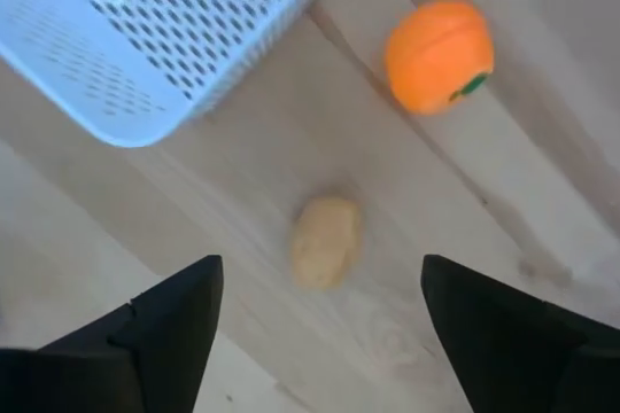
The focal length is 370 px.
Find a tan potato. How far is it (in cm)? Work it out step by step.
Location: (326, 242)
Edges: (327, 197), (327, 288)
Size in the image = 288 − 197 = 91 px
Actual size ≈ 5.5 cm
Depth = focal length × actual size / size in the image = 370 × 5.5 / 91 = 22.4 cm
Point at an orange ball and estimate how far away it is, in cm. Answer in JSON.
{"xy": [441, 46], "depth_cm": 17.4}
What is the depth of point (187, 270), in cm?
9.5
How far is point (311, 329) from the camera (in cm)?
25.9
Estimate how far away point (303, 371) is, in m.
0.267
